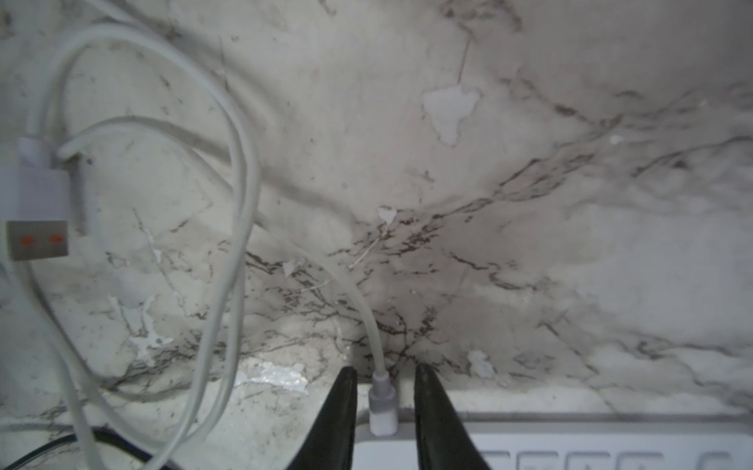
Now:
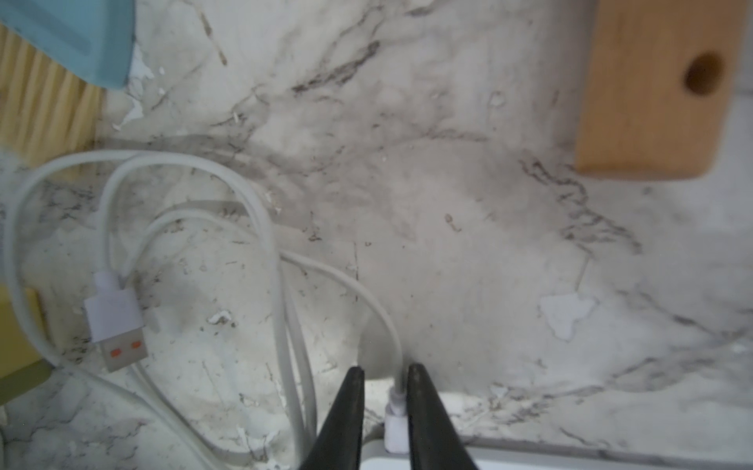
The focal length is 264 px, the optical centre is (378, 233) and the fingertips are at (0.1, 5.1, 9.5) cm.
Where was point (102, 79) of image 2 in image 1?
out of view
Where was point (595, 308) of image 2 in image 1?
[478, 102]
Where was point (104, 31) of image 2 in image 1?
out of view
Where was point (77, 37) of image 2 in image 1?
out of view
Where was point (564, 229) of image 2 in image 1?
[443, 4]
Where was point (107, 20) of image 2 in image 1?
out of view
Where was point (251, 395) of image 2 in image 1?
[120, 252]
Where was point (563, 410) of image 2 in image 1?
[454, 229]
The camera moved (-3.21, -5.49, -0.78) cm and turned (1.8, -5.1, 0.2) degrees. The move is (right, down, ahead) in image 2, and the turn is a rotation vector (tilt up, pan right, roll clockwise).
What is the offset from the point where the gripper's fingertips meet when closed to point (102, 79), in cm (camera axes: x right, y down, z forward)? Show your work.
Match in image 1: out of view, so can't triangulate
Depth ≈ 8.8 cm
Right of the camera ≈ -9.3 cm
Down from the camera ≈ -4.8 cm
From the fingertips = (right, down, depth) - fingertips = (-9.3, -4.8, 8.8) - (0.1, 5.1, 9.5) = (-9.4, -9.9, -0.7) cm
Between the fingers? no
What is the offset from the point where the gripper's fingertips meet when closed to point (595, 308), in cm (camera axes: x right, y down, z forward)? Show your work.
Match in image 1: (478, 102)
Lens distortion: small
Without the rotation = (478, 102) rotated by (-1.8, 5.1, -0.2) degrees = (504, 107)
Disparity in y = 107 - 308 = -201 px
Pixels from centre = 107 - 233 = -126 px
Depth = (focal length · move down - pixels from centre · move ahead) / disparity = (264 · (-5.49) - (-126) · (-0.78)) / (-201) = (-1449.36 - 98.28) / (-201) = -1547.64 / (-201) = 7.7 cm
Right of the camera = (x - centre x) · depth / focal length = (595 - 378) · 7.7 / 264 = 6.3 cm
Down from the camera = (y - centre y) · depth / focal length = (308 - 233) · 7.7 / 264 = 2.2 cm
From the fingertips = (right, down, depth) - fingertips = (6.3, 2.2, 7.7) - (0.1, 5.1, 9.5) = (6.2, -2.9, -1.8) cm
Between the fingers? no
